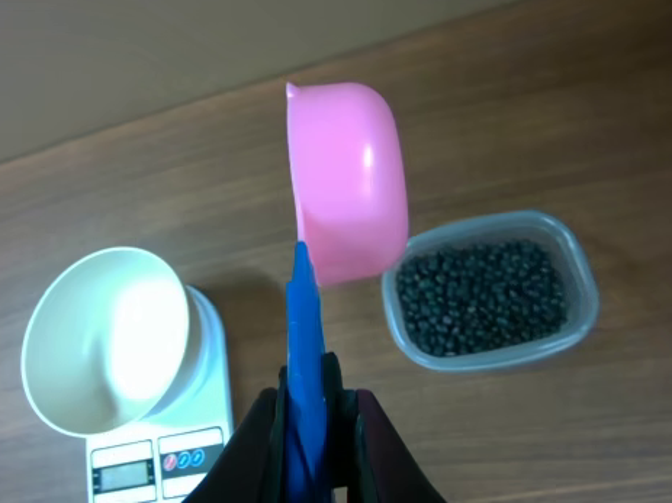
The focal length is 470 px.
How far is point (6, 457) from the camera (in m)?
0.505
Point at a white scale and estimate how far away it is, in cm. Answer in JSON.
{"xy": [151, 458], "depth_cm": 44.5}
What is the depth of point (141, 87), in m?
0.595
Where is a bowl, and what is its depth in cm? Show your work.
Position in the image: (531, 226)
Edges: (386, 315), (590, 270)
Span in pixels = sqrt((590 - 386)^2 + (315 - 270)^2) = 209 px
Actual span ≈ 16.3 cm
Depth = focal length * actual span / span in pixels = 470 * 16.3 / 209 = 36.7 cm
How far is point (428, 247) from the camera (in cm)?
40.9
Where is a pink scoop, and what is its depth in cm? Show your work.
Position in the image: (344, 148)
Edges: (337, 84), (359, 277)
Span in pixels = sqrt((359 - 337)^2 + (277 - 84)^2) = 194 px
Actual span ≈ 6.2 cm
Depth = focal length * actual span / span in pixels = 470 * 6.2 / 194 = 15.0 cm
